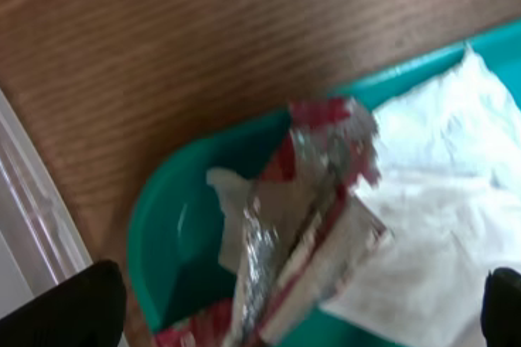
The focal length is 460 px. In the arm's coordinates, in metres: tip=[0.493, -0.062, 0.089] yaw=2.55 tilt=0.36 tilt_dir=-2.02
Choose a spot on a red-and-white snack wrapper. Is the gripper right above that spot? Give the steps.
Red-and-white snack wrapper: pixel (305, 220)
Spot straight below the gripper: (306, 247)
Offset right in the image ≈ 0.000 m
Offset up in the image ≈ 0.006 m
Image right, in the arm's axes = (cos(yaw), sin(yaw)) = (cos(2.55), sin(2.55)) = (-0.830, 0.558)
Image up, in the arm's axes = (-sin(yaw), cos(yaw)) = (-0.558, -0.830)
Move = offset right · image right + offset up · image up = 0.000 · (-0.830, 0.558) + 0.006 · (-0.558, -0.830) = (-0.003, -0.005) m
Goal = tip + move = (0.493, -0.062) + (-0.003, -0.005) = (0.490, -0.067) m
Distance to move = √((-0.003)² + (-0.005)²) = 0.006 m
Lined up (within 0.02 m)? 0.006 < 0.02, so yes
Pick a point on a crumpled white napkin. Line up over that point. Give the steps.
Crumpled white napkin: pixel (490, 220)
Spot straight below the gripper: (306, 247)
Offset right in the image ≈ 0.064 m
Offset up in the image ≈ -0.008 m (measured in the arm's xy plane; from this camera angle, the point appears above the landing spot)
Image right, in the arm's axes = (cos(yaw), sin(yaw)) = (cos(2.55), sin(2.55)) = (-0.830, 0.558)
Image up, in the arm's axes = (-sin(yaw), cos(yaw)) = (-0.558, -0.830)
Move = offset right · image right + offset up · image up = 0.064 · (-0.830, 0.558) + (-0.008) · (-0.558, -0.830) = (-0.049, 0.042) m
Goal = tip + move = (0.493, -0.062) + (-0.049, 0.042) = (0.444, -0.020) m
Distance to move = √((-0.049)² + 0.042²) = 0.065 m
Lined up before moving (within 0.02 m)? 0.065 ≥ 0.02, so no
